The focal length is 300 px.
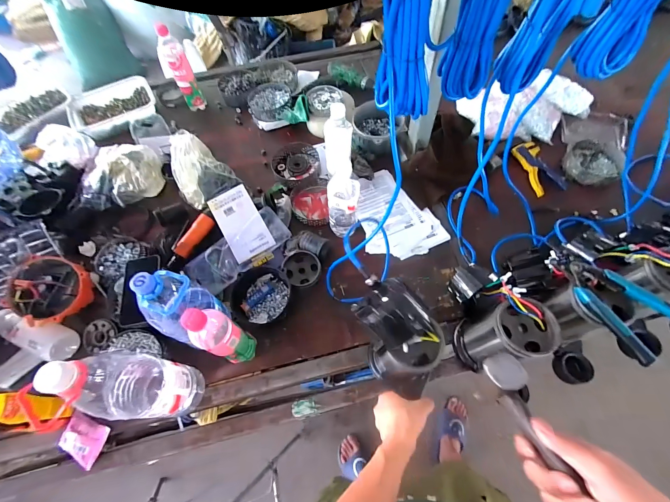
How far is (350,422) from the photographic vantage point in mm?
1229

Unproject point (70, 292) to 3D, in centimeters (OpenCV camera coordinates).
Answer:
(-56.5, 8.9, 63.0)

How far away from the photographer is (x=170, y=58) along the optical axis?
2.826ft

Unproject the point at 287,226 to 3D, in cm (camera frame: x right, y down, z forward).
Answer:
(-11.9, -6.0, 74.0)

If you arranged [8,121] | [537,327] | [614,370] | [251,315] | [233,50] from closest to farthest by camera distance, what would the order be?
[537,327], [251,315], [8,121], [614,370], [233,50]

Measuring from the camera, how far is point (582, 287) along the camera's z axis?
1.508 feet

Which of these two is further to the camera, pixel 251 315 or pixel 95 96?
pixel 95 96

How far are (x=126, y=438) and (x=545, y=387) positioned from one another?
174.8cm

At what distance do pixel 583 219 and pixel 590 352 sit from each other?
92.9 cm

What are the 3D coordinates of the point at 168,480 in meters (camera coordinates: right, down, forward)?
(-0.665, 0.917, 1.181)

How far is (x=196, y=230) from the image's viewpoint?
730 millimetres

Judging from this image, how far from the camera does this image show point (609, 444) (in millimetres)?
1167

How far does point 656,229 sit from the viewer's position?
1.961ft

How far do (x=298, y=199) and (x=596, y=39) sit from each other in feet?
2.082

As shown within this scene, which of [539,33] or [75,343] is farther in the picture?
[75,343]

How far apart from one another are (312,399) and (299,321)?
158 mm

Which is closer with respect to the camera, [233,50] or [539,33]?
[539,33]

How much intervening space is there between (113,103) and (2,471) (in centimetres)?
135.0

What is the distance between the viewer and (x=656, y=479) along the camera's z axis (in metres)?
1.112

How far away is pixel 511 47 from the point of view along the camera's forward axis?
0.429 metres

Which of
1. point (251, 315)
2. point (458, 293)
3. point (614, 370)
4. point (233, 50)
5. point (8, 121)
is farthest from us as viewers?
point (233, 50)

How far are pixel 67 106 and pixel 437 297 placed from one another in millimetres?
1259

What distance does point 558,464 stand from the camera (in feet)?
0.980
